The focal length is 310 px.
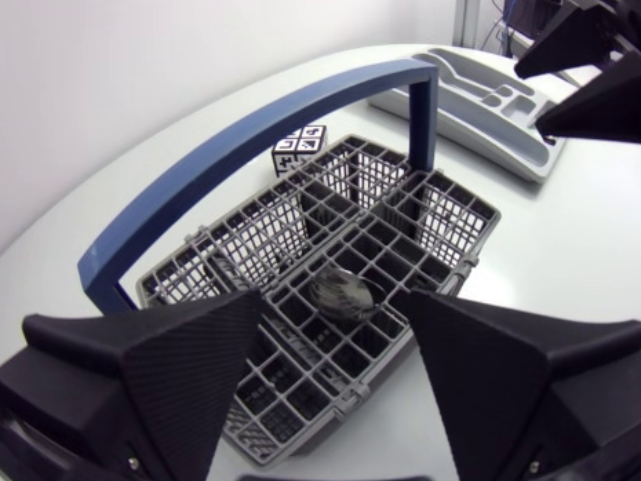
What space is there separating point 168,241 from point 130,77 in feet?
1.202

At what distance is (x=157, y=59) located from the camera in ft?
1.564

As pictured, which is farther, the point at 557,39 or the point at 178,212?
the point at 557,39

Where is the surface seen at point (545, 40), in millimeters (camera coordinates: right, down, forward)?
(153, -134, 139)

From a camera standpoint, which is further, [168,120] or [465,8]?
[465,8]

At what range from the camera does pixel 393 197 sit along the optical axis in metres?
0.212

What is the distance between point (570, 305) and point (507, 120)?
295 mm

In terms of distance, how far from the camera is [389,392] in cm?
23.9

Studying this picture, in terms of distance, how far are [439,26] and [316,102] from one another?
4.138ft

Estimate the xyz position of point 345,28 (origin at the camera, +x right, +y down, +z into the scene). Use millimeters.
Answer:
(64, -591, 726)

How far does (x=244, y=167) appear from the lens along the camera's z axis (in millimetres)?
445

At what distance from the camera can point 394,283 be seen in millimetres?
174

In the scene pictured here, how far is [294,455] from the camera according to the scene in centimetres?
21.3

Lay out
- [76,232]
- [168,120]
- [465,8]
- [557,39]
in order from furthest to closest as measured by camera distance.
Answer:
[465,8], [168,120], [76,232], [557,39]

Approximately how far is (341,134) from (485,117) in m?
0.239

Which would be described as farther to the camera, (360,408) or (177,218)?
(360,408)

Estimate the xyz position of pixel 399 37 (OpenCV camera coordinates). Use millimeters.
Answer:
(264, -689, 880)

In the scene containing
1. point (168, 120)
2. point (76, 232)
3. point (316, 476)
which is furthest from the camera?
point (168, 120)

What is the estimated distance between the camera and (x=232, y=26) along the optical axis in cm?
53.5

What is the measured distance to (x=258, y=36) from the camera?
1.937 feet

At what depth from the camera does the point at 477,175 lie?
1.264 feet

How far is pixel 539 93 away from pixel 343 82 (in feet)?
1.912

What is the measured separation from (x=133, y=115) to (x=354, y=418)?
0.634 m
